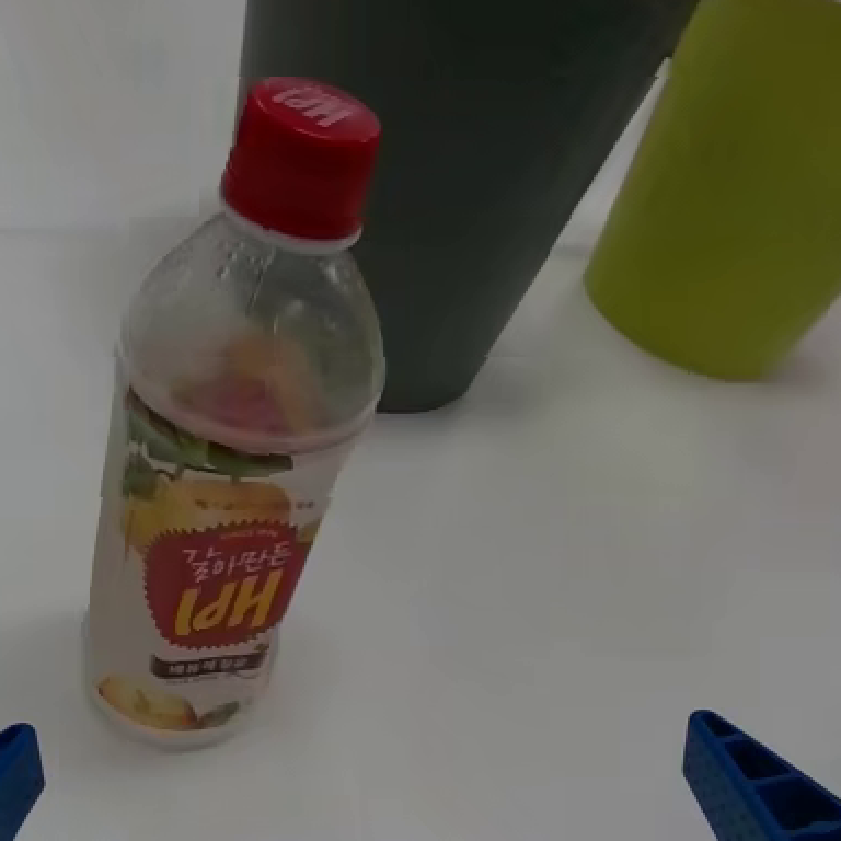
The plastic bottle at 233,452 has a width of 61 millimeters.
